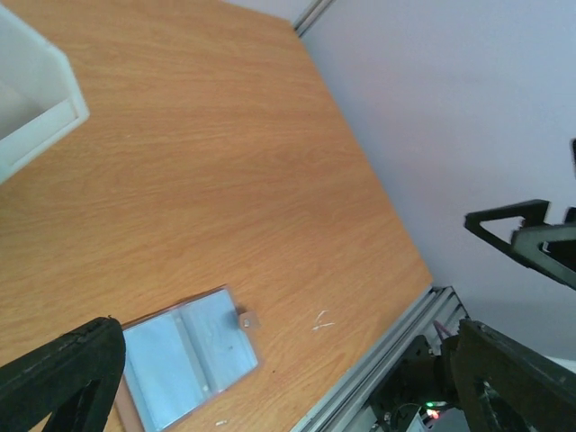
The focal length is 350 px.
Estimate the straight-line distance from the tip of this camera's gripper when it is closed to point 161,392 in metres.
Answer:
0.293

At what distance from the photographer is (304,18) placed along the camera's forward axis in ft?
2.856

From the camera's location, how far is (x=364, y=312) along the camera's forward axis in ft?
1.868

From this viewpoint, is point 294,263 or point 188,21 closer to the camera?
point 294,263

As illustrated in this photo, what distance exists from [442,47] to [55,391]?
0.810m

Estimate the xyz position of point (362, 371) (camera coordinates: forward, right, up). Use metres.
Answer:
(0.512, 0.113, -0.231)

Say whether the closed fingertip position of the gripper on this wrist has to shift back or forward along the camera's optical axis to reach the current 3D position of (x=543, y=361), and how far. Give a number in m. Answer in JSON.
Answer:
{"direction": "back", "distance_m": 0.027}

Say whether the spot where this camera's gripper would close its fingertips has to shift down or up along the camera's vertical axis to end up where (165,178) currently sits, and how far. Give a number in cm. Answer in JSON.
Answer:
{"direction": "up", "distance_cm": 7.7}

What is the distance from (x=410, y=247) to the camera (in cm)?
75.7

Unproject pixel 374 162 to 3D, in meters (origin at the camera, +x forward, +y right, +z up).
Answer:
(0.835, 0.213, 0.121)

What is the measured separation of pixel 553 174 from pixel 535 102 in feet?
0.434

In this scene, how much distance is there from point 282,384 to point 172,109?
391 millimetres

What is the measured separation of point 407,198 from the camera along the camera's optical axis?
802mm

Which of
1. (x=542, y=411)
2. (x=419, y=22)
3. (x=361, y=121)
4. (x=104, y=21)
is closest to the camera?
(x=542, y=411)

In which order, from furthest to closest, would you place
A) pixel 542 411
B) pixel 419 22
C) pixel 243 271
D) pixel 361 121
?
pixel 361 121, pixel 419 22, pixel 243 271, pixel 542 411

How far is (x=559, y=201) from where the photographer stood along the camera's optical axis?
62.3cm

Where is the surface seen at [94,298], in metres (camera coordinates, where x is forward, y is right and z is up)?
(0.330, -0.180, -0.080)

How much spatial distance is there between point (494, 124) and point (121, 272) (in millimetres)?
683

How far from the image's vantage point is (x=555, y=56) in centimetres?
58.9

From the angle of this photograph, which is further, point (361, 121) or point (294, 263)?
point (361, 121)

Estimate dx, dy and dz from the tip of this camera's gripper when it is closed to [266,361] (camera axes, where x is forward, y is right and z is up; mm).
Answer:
(323, -22, -142)

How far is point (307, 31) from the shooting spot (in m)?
0.891

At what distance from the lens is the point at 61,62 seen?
32.8cm

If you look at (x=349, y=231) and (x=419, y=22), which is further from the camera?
(x=419, y=22)

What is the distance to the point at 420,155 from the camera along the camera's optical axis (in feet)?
2.510

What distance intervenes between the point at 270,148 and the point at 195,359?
35.8cm

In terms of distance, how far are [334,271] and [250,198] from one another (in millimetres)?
179
